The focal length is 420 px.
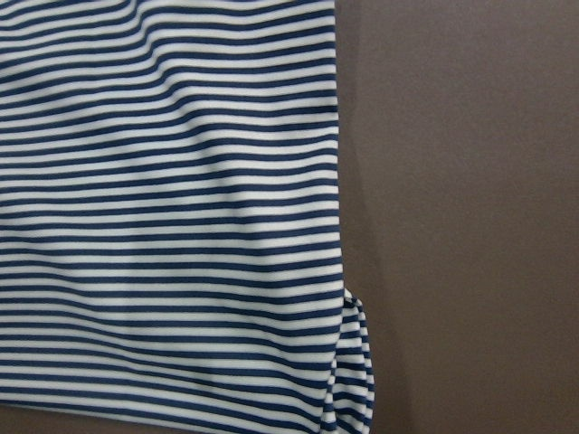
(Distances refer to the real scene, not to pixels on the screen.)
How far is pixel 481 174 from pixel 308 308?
3.43 inches

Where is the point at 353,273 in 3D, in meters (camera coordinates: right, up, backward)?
(0.027, -0.025, -0.178)

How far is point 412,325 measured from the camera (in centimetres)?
17.3

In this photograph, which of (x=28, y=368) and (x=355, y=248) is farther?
(x=28, y=368)

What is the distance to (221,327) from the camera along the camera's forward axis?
0.185 metres

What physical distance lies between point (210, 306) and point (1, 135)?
14.5 centimetres

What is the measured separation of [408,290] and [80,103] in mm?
176

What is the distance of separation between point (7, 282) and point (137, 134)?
10.4 cm

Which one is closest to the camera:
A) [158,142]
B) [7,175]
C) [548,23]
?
[548,23]

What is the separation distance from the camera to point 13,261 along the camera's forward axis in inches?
8.36

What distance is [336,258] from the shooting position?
0.167 meters

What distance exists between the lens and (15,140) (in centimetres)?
21.6

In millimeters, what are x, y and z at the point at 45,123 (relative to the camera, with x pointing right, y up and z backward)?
(-124, 47, -211)

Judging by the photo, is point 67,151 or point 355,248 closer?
point 355,248

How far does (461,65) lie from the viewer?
16.7cm

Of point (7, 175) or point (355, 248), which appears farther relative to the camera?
point (7, 175)

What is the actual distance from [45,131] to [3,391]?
0.132 metres

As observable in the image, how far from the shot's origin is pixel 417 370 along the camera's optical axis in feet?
0.568

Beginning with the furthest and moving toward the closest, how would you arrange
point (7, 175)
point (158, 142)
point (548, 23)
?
1. point (7, 175)
2. point (158, 142)
3. point (548, 23)

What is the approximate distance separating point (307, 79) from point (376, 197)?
58 millimetres

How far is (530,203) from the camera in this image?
16.3 centimetres

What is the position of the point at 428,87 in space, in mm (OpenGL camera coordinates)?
(56, 52, -170)

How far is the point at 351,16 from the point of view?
176mm
